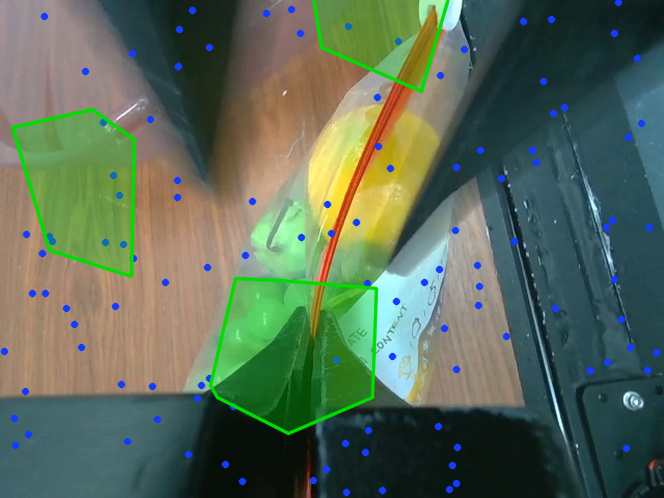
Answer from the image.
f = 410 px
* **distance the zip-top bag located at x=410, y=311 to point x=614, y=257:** 0.253 m
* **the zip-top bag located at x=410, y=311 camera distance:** 0.161 m
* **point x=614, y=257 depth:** 0.322 m
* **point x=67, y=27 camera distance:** 0.435 m
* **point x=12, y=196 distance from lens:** 0.402 m
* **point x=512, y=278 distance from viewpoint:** 0.336 m
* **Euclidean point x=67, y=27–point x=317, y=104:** 0.298 m
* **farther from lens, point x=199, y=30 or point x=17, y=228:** point x=17, y=228
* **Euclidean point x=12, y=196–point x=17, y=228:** 0.035 m
